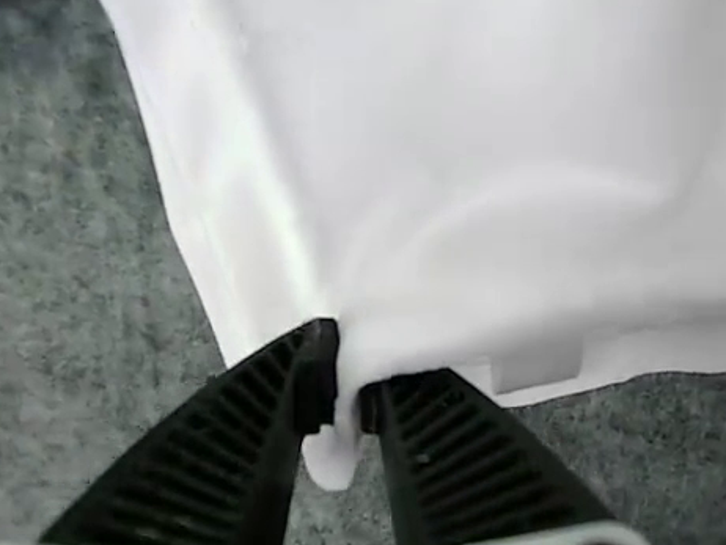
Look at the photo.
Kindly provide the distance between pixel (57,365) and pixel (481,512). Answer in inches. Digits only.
4.3

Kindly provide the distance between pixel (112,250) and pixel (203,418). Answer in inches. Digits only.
2.3

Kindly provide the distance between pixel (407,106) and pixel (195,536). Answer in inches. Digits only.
3.2

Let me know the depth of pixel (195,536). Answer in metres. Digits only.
0.083

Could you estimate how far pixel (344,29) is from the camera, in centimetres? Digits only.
12.7

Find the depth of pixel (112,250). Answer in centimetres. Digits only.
14.8

